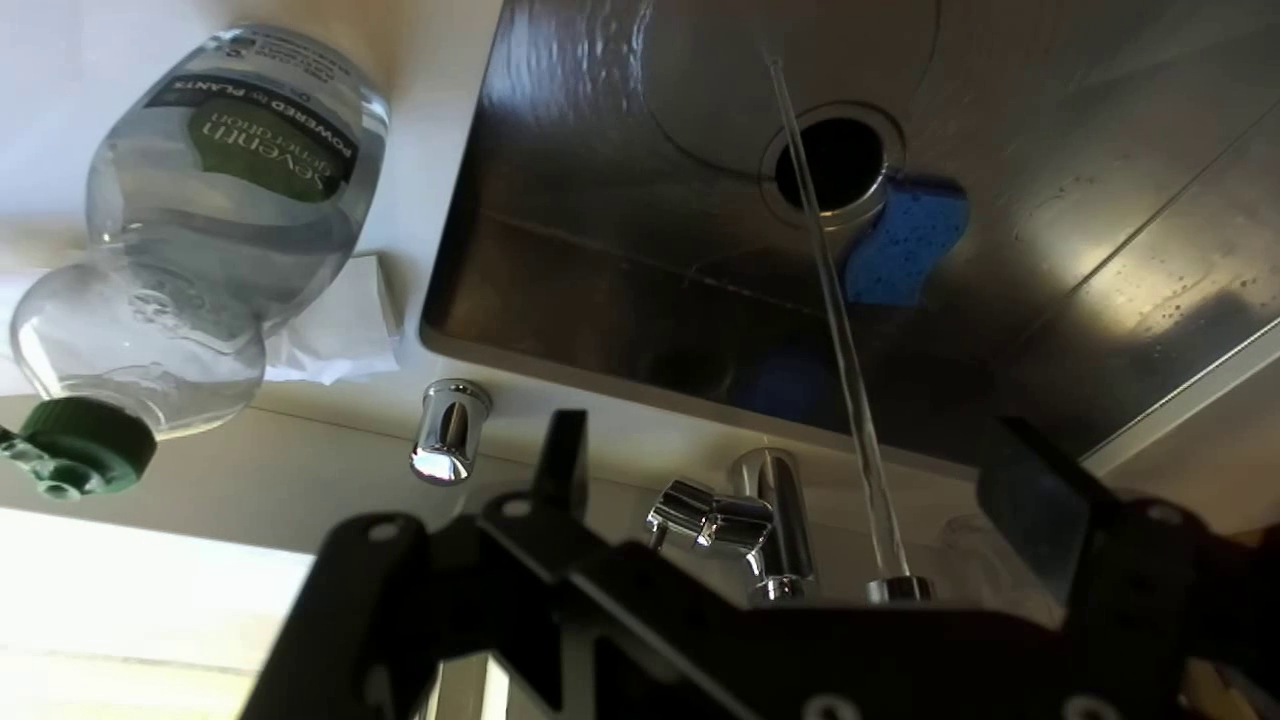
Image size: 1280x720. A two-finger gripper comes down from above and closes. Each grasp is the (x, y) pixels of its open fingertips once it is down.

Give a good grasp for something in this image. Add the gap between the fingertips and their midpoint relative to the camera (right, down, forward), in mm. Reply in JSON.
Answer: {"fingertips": [[401, 424], [494, 438]], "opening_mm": 61, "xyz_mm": [-132, 46, 492]}

